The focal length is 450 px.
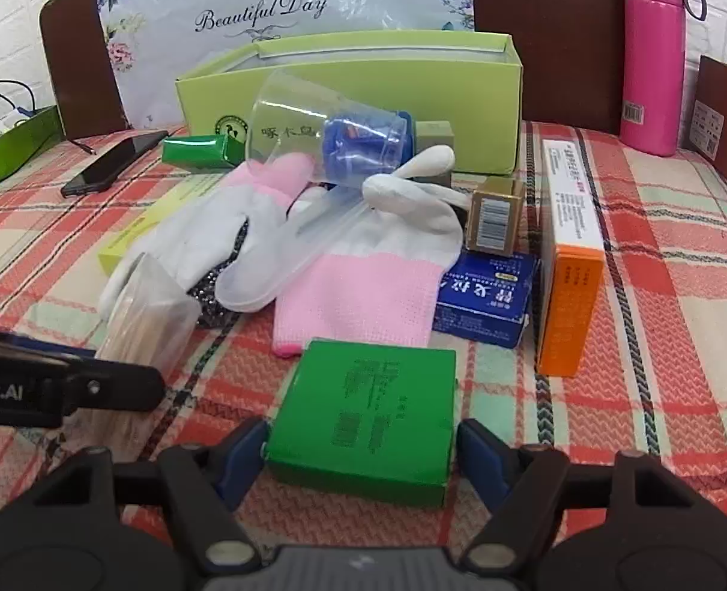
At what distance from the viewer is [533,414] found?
171 mm

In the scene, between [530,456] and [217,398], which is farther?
[217,398]

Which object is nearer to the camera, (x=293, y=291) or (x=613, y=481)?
(x=613, y=481)

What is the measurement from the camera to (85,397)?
0.121 meters

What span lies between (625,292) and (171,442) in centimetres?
24.4

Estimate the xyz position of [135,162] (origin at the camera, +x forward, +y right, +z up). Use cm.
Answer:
(42.9, -24.8, 14.8)

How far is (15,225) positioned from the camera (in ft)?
1.192

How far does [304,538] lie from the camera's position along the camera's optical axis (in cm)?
13.7

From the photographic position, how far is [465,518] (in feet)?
0.450

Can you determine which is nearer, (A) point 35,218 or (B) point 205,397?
(B) point 205,397

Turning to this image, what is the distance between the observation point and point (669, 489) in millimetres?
65

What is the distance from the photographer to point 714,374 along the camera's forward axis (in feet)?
0.566

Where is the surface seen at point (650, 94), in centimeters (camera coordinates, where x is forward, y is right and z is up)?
(33.0, 27.2, 19.5)

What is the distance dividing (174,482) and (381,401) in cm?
8.0

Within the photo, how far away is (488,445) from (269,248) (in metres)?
0.147

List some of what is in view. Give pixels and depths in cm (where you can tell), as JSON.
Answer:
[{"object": "pink bottle", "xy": [654, 48], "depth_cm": 30.3}, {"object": "white-and-orange box", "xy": [570, 252], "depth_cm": 14.8}, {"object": "clear cup", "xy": [323, 126]}, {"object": "flat green box", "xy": [365, 417], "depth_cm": 13.8}, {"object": "small gold box", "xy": [494, 216], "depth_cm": 21.1}, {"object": "blue box", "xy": [485, 300], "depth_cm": 19.9}]

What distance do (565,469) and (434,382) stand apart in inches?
2.65

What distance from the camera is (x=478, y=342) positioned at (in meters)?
0.204
